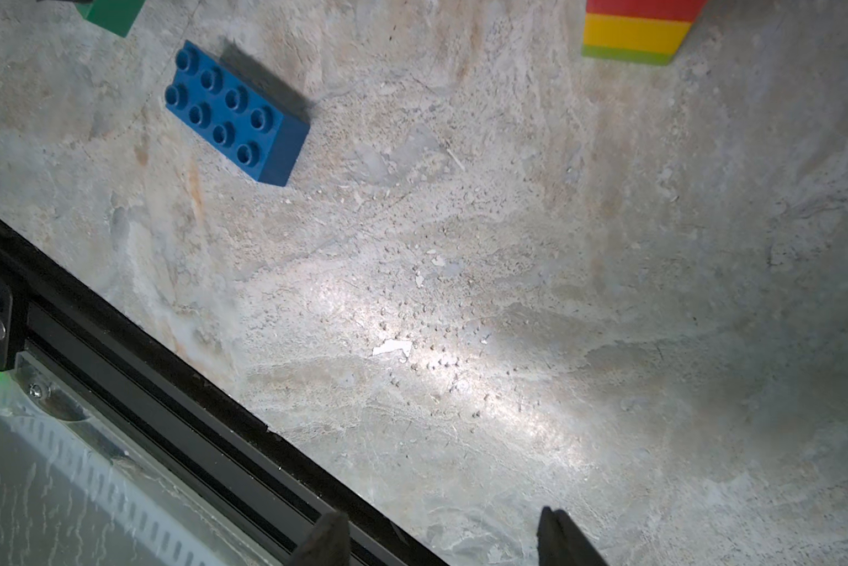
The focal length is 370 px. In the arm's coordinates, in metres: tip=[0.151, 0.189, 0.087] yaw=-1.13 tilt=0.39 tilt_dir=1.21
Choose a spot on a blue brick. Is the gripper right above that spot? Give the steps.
Blue brick: pixel (222, 108)
Where the gripper would land: (486, 398)
Gap right in the image: about -0.122 m
Gap up in the image: about 0.124 m
Image right, in the arm's axes = (cos(yaw), sin(yaw)) = (cos(-1.13), sin(-1.13)) = (0.427, -0.904)
Image up, in the arm's axes = (-sin(yaw), cos(yaw)) = (0.904, 0.427)
Move = gap right * image right + gap up * image up = -0.122 * (0.427, -0.904) + 0.124 * (0.904, 0.427) = (0.060, 0.163) m
Target = tip + move = (0.151, 0.189) + (0.060, 0.163) = (0.211, 0.352) m
Distance to move = sqrt(0.060^2 + 0.163^2) = 0.174 m
Lined up (within 0.02 m)? 0.174 >= 0.02, so no
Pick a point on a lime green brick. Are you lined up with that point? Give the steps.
Lime green brick: pixel (600, 52)
Where the gripper would land: (486, 398)
Gap right in the image: about 0.039 m
Gap up in the image: about 0.132 m
Image right, in the arm's axes = (cos(yaw), sin(yaw)) = (cos(-1.13), sin(-1.13)) = (0.427, -0.904)
Image up, in the arm's axes = (-sin(yaw), cos(yaw)) = (0.904, 0.427)
Move = gap right * image right + gap up * image up = 0.039 * (0.427, -0.904) + 0.132 * (0.904, 0.427) = (0.136, 0.021) m
Target = tip + move = (0.151, 0.189) + (0.136, 0.021) = (0.287, 0.210) m
Distance to move = sqrt(0.136^2 + 0.021^2) = 0.138 m
Lined up (within 0.02 m)? 0.138 >= 0.02, so no
